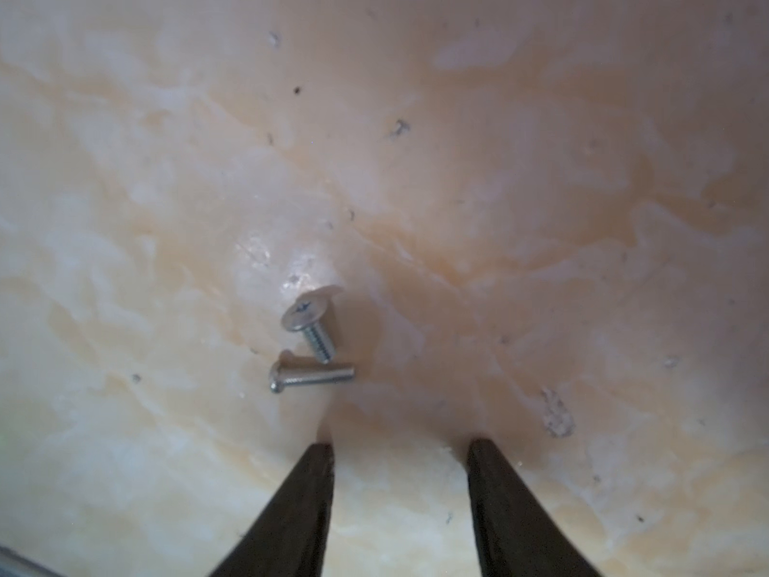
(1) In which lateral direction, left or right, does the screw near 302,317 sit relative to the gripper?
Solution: Left.
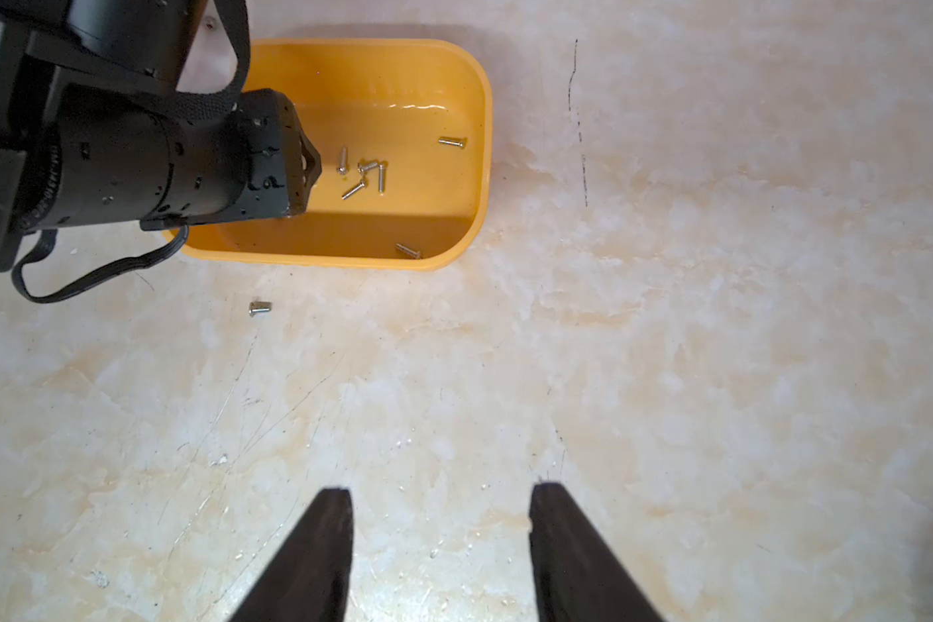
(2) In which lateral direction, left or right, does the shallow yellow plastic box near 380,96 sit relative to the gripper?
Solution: Left.
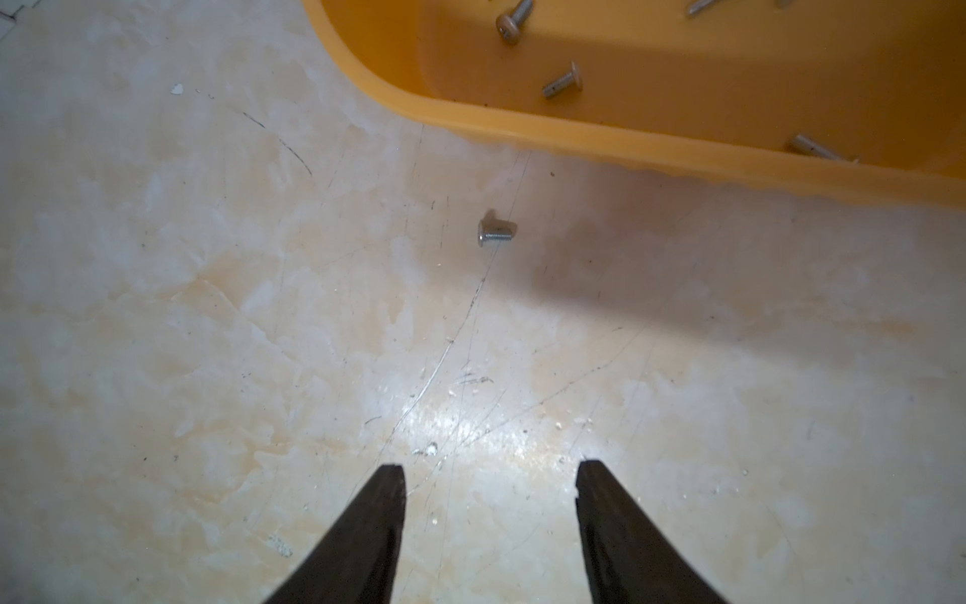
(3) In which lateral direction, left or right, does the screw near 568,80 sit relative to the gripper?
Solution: Right.
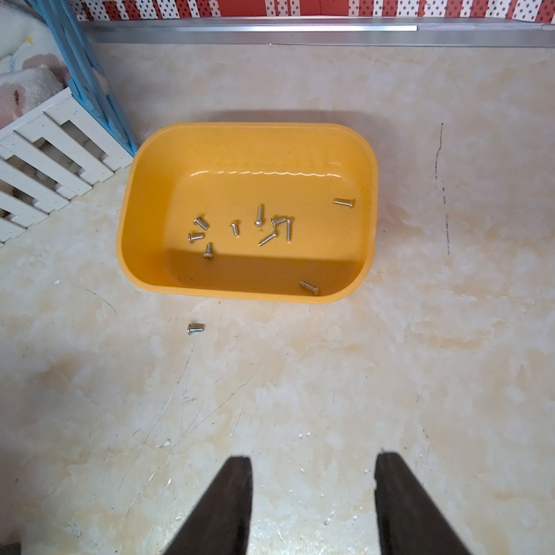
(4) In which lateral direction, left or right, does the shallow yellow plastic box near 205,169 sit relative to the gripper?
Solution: Left.
